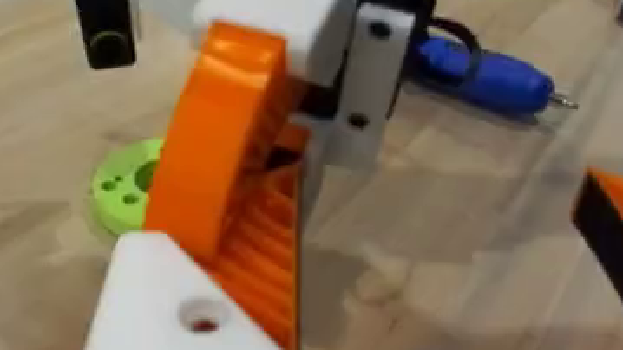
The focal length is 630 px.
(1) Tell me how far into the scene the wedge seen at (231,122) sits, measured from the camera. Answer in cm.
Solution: 12.4 centimetres
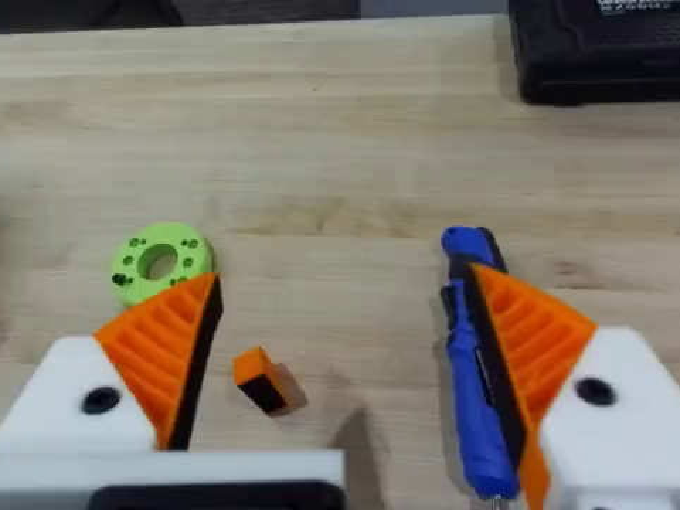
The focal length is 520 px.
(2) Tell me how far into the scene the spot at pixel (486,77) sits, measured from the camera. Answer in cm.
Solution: 56.0 centimetres
